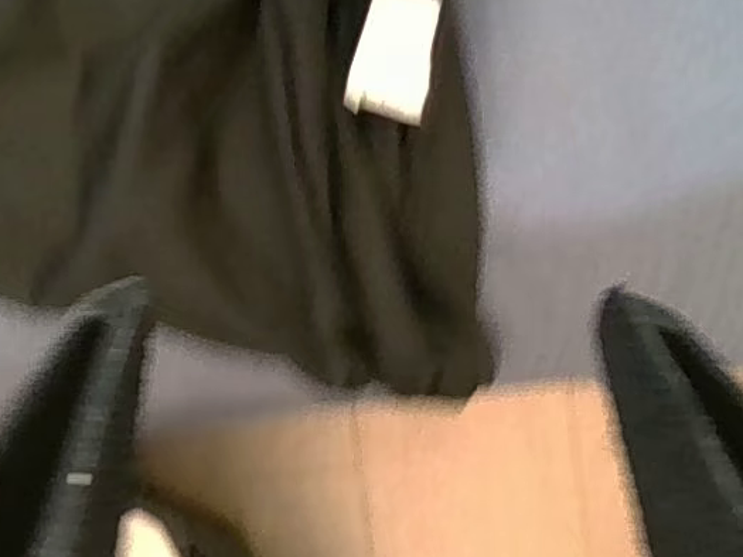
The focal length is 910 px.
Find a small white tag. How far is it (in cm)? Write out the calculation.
Position in the image: (392, 58)
Edge pixels: (359, 44), (430, 60)
Apparent size = sqrt((430 - 359)^2 + (60 - 44)^2) = 73 px
Actual size: about 2.2 cm
Depth = focal length * actual size / apparent size = 910 * 2.2 / 73 = 27.4 cm
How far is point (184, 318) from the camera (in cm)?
28.9
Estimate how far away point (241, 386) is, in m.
0.314
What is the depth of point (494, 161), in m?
0.270
